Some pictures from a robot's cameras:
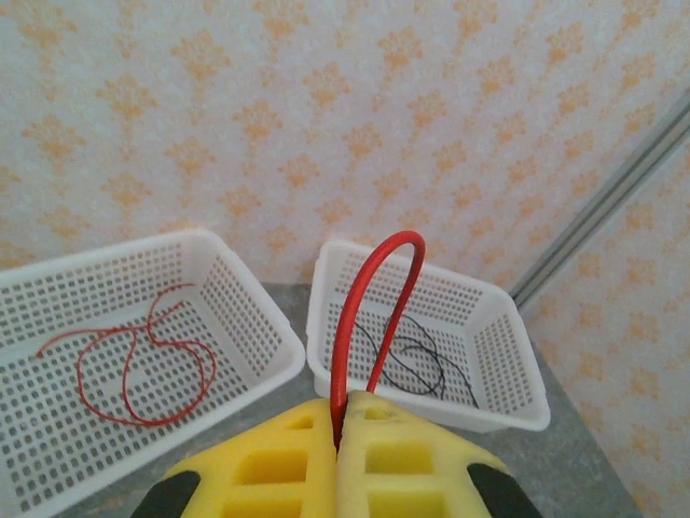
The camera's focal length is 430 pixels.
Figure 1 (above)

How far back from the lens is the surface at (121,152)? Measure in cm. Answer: Depth: 49.7cm.
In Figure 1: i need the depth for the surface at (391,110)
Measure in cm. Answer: About 54.7cm from the camera.
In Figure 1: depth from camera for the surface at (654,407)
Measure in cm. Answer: Somewhere near 68.3cm.
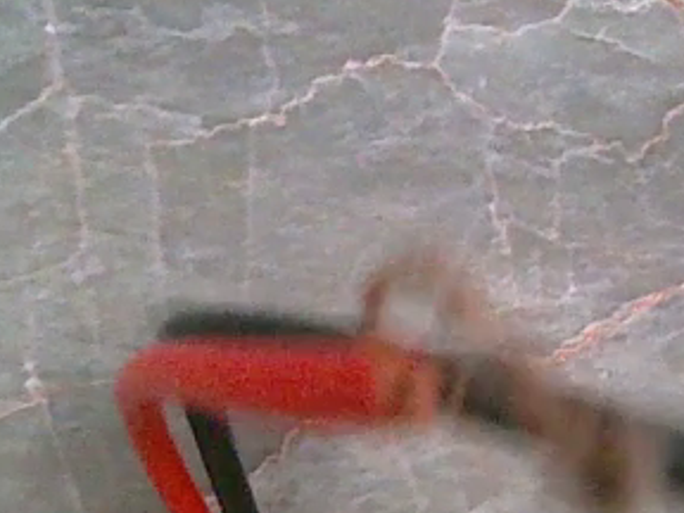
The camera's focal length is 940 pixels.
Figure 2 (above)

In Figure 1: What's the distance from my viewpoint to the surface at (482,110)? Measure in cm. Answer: Looks like 58.0cm.
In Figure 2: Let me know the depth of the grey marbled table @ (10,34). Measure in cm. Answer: The depth is 10.0cm.
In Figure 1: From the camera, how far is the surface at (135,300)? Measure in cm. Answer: Somewhere near 58.6cm.
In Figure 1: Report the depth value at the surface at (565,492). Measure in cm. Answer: Roughly 61.7cm.
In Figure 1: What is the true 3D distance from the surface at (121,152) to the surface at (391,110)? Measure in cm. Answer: That's roughly 33.6cm.
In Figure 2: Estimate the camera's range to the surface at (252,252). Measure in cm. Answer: That's 10.0cm.
